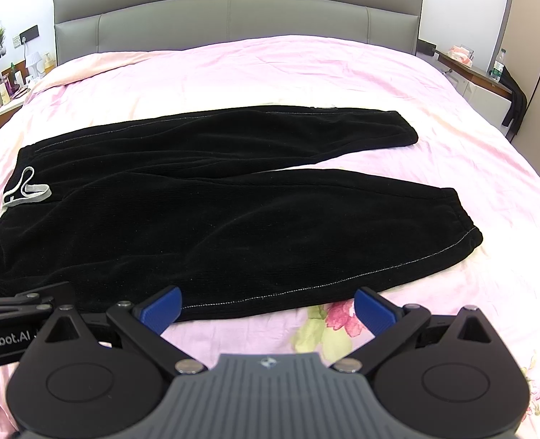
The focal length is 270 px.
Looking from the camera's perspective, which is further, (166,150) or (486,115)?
(486,115)

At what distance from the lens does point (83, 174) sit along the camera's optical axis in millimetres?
386

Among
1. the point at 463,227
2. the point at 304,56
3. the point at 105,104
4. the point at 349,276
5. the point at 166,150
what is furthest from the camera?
the point at 304,56

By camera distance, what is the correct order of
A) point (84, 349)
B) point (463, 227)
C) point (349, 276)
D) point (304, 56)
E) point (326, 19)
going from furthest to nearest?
1. point (326, 19)
2. point (304, 56)
3. point (463, 227)
4. point (349, 276)
5. point (84, 349)

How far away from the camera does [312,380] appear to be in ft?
0.17

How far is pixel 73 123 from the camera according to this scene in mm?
532

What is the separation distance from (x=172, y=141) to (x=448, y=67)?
4.914 ft

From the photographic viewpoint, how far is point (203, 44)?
979mm

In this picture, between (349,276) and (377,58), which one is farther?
(377,58)

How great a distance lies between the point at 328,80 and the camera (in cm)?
71.2

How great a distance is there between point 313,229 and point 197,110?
0.41 metres

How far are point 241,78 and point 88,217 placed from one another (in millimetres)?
569

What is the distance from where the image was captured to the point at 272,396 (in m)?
0.05

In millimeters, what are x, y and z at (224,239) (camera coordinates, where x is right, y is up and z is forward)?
(-57, -24, 328)

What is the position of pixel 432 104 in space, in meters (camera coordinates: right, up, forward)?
(0.507, 0.362, 0.674)

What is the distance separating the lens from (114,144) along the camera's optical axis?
1.457 ft

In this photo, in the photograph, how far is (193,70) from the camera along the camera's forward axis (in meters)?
0.72

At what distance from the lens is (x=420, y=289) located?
0.993 ft

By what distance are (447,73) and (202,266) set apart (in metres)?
1.60

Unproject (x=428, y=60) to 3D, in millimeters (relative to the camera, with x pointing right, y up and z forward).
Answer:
(974, 990, 1228)

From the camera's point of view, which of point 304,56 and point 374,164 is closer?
point 374,164

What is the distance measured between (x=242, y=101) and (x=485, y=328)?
0.64 m

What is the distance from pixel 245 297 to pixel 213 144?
0.31 m
